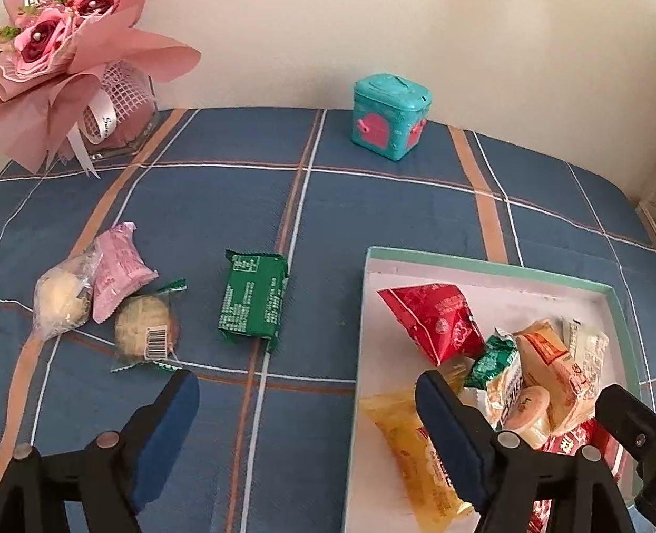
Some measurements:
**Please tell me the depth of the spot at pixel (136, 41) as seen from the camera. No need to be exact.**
0.23 meters

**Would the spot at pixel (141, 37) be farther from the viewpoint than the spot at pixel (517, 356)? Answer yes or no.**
yes

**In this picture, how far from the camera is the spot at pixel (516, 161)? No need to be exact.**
0.42 meters

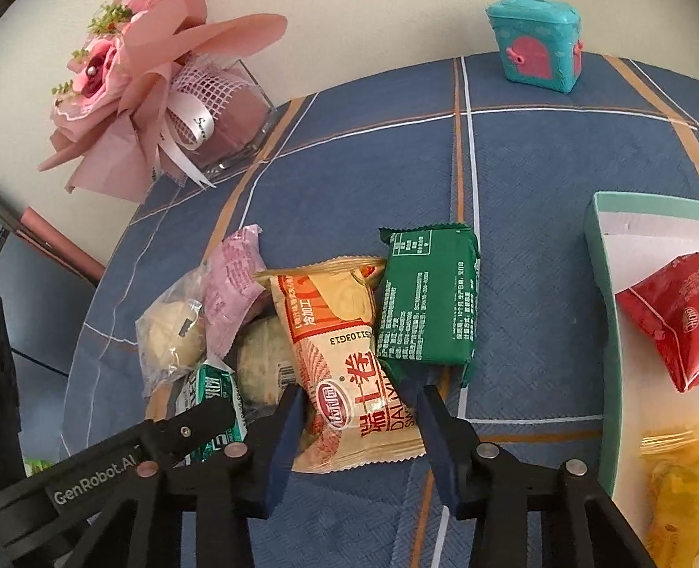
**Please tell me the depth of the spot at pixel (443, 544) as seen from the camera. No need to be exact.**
0.09 meters

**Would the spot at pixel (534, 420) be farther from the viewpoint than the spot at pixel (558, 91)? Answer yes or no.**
no

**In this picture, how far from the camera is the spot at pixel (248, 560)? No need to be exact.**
0.04 meters

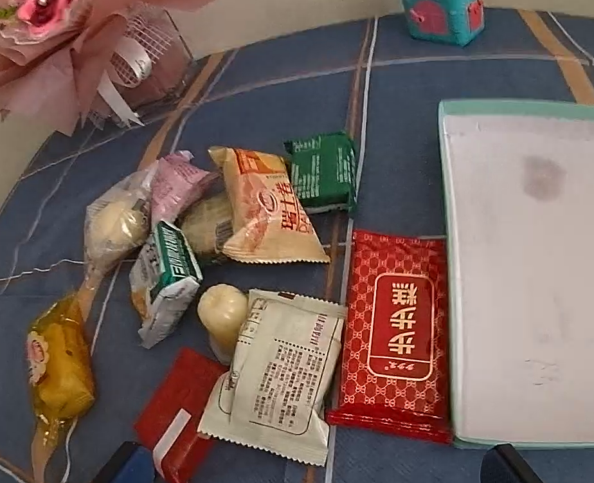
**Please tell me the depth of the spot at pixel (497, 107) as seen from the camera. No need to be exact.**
0.25 meters

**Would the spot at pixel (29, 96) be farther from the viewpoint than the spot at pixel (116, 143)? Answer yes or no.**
no

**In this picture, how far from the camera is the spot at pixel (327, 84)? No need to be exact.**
0.38 meters

